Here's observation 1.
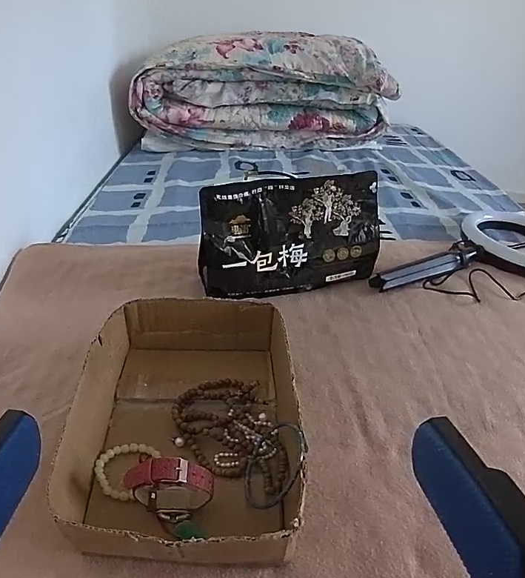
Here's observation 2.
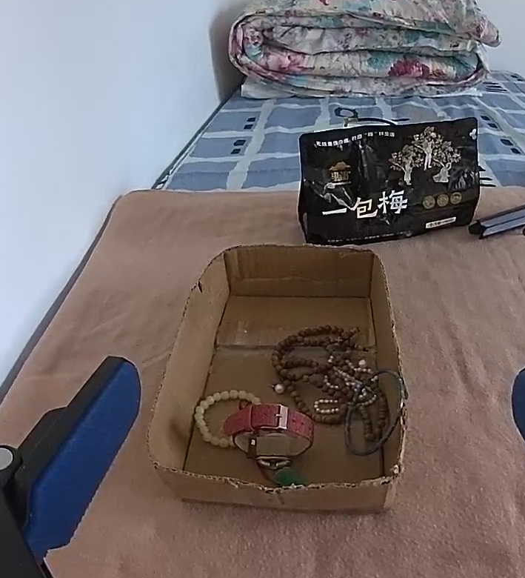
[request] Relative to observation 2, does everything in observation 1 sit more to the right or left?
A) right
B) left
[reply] B) left
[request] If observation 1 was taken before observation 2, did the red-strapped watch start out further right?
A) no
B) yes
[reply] A) no
